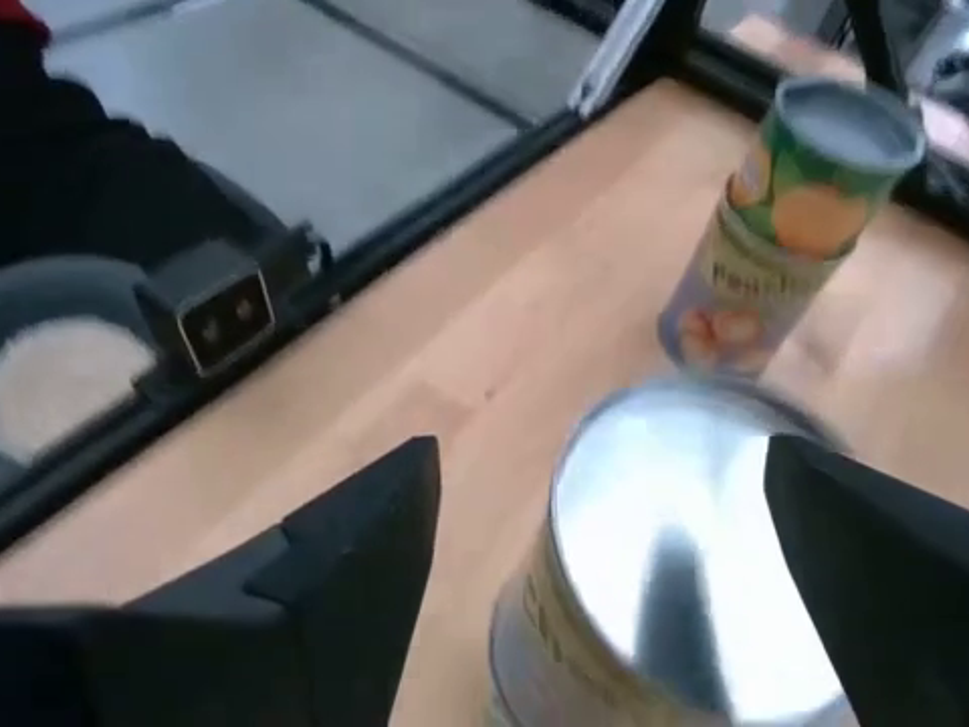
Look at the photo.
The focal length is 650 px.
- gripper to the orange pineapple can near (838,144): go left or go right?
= right
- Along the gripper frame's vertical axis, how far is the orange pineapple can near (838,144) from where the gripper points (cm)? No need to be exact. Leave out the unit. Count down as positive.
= -5
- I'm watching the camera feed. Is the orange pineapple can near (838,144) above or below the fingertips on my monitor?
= above
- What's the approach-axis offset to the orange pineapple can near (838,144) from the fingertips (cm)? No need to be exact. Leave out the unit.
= 18
